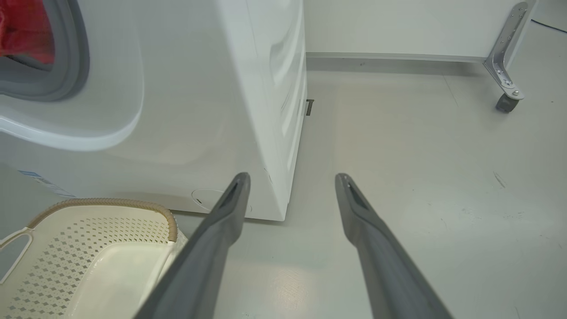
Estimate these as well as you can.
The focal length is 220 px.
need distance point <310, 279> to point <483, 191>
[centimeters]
39.4 centimeters.

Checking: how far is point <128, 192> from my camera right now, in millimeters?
401 millimeters.

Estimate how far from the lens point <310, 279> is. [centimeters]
36.1 centimeters.

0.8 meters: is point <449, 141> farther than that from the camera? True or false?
False.

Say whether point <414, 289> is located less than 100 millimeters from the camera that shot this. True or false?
True.

